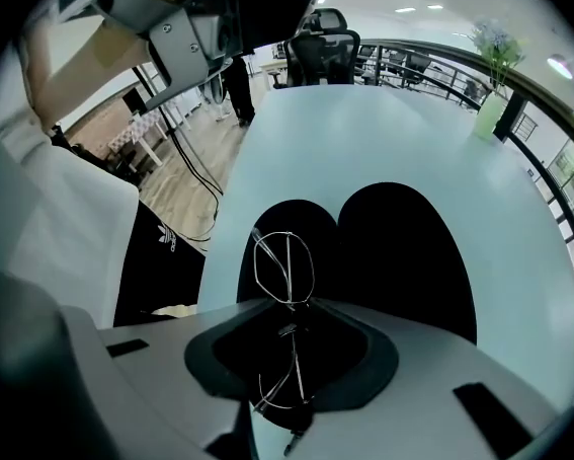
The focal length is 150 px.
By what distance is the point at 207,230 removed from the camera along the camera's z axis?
1.095 meters

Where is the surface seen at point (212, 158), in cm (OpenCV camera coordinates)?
(-83.3, -77.7, 150.9)

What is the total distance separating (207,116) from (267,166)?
126.85 inches

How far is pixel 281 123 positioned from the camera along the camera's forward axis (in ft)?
0.909

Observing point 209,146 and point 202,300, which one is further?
point 209,146

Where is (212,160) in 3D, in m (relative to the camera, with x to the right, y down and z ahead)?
(-0.818, -0.742, 1.488)

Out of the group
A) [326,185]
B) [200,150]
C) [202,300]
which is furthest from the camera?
[200,150]

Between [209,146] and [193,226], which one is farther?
[209,146]

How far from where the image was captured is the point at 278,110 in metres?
0.311

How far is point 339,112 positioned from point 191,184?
154.2 cm

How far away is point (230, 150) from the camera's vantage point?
1511 mm

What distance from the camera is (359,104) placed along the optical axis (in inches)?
10.85

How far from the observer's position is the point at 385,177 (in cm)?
17.0

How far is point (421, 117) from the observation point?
22.8 cm

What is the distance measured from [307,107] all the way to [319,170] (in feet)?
0.750

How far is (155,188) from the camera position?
1504mm

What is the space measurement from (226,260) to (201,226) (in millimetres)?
1129

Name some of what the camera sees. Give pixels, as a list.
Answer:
- office chair (320, 45)
